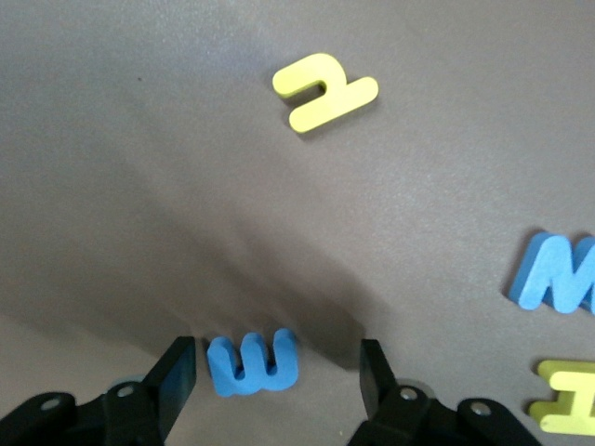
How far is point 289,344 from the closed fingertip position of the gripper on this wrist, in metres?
0.023

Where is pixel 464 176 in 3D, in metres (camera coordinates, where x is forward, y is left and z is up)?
(0.141, -0.064, 0.020)

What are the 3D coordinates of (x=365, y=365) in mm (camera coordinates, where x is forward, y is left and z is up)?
(140, -25, -54)

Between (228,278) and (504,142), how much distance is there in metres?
0.122

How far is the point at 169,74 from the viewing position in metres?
0.134

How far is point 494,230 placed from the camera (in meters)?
0.145

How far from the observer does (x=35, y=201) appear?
143 millimetres

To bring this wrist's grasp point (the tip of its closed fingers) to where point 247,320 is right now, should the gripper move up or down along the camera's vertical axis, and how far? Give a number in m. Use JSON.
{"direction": "up", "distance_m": 0.023}

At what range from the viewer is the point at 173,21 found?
0.429 feet

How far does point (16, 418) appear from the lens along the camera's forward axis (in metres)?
0.096

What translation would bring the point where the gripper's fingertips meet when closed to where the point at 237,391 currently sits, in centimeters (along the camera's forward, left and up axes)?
(-1.4, 1.6, -0.7)

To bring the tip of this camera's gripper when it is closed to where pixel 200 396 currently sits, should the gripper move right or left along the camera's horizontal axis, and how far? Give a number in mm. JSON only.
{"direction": "left", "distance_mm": 34}

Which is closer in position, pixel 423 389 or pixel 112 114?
pixel 112 114

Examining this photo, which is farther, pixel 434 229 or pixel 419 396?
pixel 434 229

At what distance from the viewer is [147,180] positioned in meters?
0.141

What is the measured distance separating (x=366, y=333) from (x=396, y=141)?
8.0cm

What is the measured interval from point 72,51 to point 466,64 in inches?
5.75

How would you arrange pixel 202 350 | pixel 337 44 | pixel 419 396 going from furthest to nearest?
pixel 202 350
pixel 337 44
pixel 419 396

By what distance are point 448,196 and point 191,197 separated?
102 millimetres

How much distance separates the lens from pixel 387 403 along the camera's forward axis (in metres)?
0.106

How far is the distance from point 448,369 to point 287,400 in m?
0.072

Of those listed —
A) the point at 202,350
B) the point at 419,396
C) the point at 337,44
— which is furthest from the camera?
the point at 202,350

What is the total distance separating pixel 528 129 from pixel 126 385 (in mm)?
168

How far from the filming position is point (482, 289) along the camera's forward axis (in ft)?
0.492

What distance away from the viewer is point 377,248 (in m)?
0.147

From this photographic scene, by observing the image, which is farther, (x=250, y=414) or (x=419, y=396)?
(x=250, y=414)

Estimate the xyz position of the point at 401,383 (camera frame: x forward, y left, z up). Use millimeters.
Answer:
(158, -44, -69)
